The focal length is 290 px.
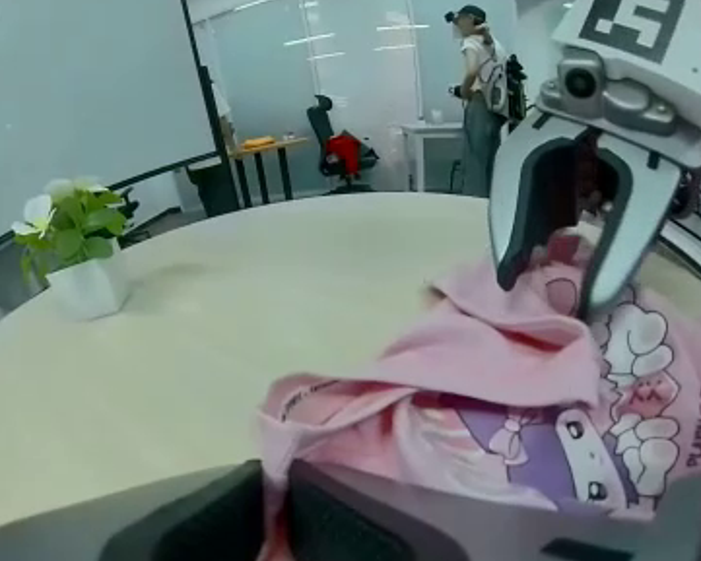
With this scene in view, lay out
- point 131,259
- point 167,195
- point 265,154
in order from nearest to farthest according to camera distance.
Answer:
1. point 131,259
2. point 265,154
3. point 167,195

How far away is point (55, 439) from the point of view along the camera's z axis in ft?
0.370

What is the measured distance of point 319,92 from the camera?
9.912 feet

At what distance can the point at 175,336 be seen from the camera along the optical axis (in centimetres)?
21.2

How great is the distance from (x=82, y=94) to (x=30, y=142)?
0.207 meters

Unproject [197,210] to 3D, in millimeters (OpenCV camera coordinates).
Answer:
(-2128, -1062, 3769)

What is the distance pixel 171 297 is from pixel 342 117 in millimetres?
3414

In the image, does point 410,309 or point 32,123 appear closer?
point 410,309

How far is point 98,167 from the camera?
25.07 inches

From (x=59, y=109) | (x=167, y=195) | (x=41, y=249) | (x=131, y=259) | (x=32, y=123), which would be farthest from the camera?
(x=167, y=195)

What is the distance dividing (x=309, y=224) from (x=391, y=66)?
3.314m

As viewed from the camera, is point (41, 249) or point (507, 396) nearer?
point (507, 396)

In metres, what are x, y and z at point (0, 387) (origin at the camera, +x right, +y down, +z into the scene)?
(-0.330, 0.096, 0.141)

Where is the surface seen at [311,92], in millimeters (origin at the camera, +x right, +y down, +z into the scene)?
(-331, -2103, 3027)

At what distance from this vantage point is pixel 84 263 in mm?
205

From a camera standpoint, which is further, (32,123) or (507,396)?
(32,123)

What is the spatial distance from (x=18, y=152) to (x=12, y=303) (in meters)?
2.416

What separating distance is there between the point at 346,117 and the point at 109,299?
11.299 ft

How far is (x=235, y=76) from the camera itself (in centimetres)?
290.7

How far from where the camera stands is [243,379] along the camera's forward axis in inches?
6.74

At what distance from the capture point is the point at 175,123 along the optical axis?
2.691 feet

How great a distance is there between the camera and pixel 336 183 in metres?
3.493

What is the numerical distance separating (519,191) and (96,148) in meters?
0.991
